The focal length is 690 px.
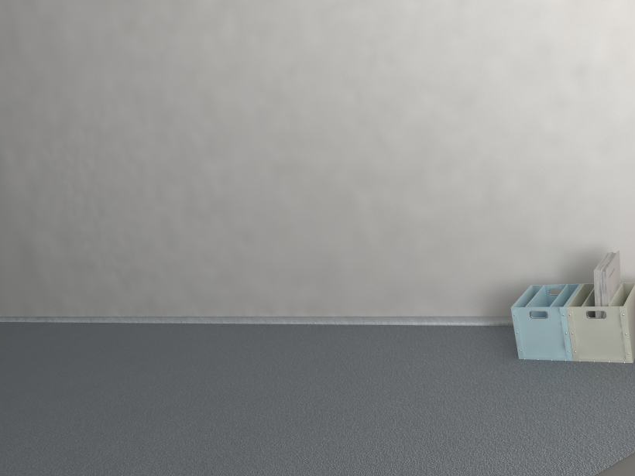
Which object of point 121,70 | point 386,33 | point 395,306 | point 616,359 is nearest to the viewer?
point 616,359

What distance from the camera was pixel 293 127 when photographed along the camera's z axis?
10.2 feet

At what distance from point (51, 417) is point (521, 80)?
7.48 feet

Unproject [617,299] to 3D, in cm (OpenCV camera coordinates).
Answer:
(101, 21, 232)

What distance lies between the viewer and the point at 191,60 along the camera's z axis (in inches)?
130

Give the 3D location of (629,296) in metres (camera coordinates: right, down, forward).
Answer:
(1.02, 0.19, 2.28)

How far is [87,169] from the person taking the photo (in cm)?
395

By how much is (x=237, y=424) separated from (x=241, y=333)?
3.44 ft

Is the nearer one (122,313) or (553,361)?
(553,361)

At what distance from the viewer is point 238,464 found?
2.10 meters

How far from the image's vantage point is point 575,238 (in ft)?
8.39

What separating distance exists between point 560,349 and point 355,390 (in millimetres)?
716

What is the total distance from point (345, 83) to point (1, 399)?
7.02 ft

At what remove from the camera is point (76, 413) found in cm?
280

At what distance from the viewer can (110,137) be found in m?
3.77

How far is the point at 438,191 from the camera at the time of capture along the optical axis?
2803 millimetres

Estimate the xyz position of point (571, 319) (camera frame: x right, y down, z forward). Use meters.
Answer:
(0.84, 0.27, 2.29)

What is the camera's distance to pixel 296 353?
9.71 ft

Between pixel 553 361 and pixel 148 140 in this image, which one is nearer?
pixel 553 361

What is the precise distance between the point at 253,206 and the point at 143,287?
3.37 ft

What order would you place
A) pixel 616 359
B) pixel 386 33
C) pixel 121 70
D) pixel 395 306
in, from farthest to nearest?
pixel 121 70 > pixel 395 306 > pixel 386 33 > pixel 616 359

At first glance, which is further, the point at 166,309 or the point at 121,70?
the point at 166,309

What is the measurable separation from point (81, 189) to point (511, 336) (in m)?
2.62
